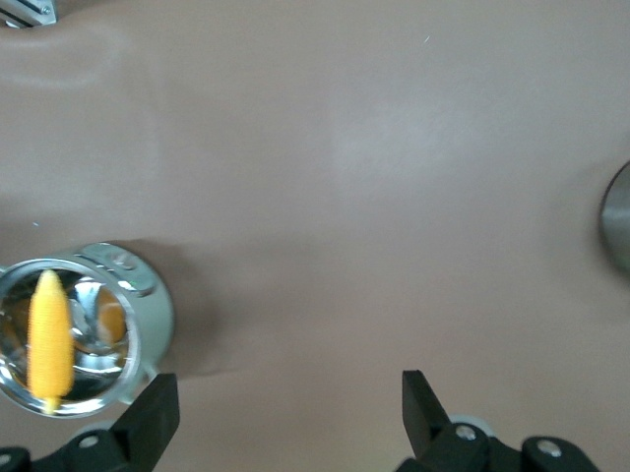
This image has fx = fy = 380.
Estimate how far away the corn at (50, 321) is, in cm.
53.8
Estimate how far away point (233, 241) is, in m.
0.639
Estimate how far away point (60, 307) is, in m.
0.519
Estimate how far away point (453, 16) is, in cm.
57.8
